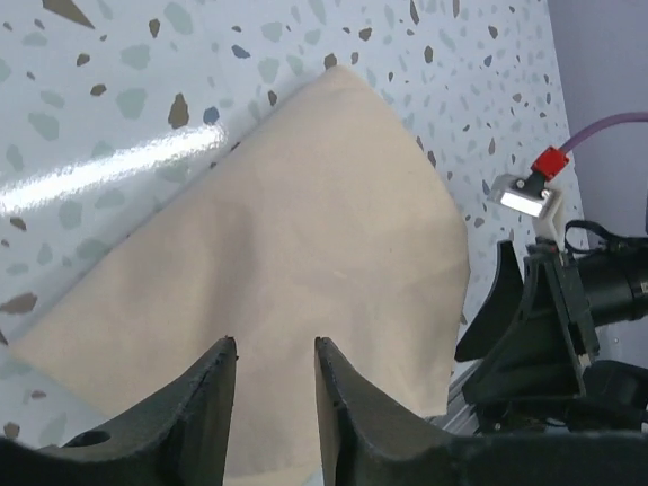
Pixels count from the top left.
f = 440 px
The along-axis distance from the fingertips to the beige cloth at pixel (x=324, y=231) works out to 15.1 centimetres.
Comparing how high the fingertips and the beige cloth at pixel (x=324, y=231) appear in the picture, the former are lower.
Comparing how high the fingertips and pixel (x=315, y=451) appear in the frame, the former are higher.
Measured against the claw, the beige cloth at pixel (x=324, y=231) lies right.
